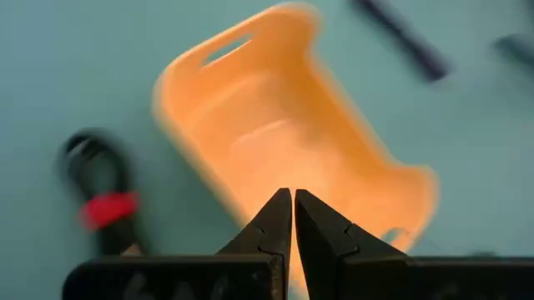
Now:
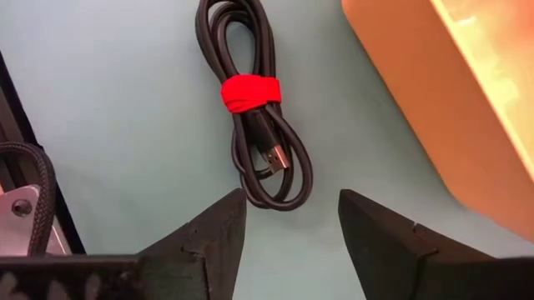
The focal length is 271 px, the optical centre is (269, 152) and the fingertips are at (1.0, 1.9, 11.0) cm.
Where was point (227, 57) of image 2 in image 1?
[90, 182]
